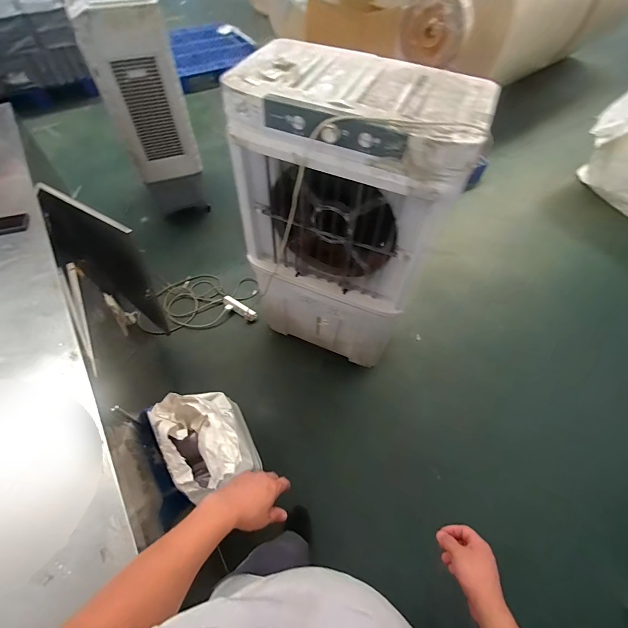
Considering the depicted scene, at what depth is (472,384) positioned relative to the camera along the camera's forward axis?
71.68 inches

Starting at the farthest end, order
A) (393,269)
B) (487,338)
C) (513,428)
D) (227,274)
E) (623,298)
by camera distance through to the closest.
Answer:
1. (227,274)
2. (487,338)
3. (513,428)
4. (623,298)
5. (393,269)

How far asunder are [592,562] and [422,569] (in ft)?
2.308

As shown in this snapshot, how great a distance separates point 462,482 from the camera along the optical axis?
65.79 inches

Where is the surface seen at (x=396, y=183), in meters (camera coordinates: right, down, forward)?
(0.210, -0.331, 0.836)

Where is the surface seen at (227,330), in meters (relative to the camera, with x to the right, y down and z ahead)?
(-0.495, 0.095, 1.876)

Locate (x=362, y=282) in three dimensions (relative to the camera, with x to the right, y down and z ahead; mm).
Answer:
(185, -121, 1245)

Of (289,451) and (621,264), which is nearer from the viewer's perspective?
(621,264)

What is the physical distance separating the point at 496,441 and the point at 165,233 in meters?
2.403

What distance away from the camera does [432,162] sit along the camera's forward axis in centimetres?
77.2

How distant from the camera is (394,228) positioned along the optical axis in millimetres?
1003

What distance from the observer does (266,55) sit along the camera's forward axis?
3.071ft

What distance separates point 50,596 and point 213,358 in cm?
129.4

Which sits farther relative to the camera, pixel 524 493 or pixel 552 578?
pixel 524 493

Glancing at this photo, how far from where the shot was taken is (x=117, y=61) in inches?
61.13

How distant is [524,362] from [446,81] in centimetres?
137.3

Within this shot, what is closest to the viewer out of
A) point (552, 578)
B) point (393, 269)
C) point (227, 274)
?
point (393, 269)

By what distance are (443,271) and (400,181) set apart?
137.4 centimetres

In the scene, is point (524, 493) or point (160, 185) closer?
point (524, 493)

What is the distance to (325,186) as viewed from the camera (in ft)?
3.282

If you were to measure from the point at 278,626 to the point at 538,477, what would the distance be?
156.6 centimetres

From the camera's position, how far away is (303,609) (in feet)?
1.048

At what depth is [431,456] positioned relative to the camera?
1.828 meters
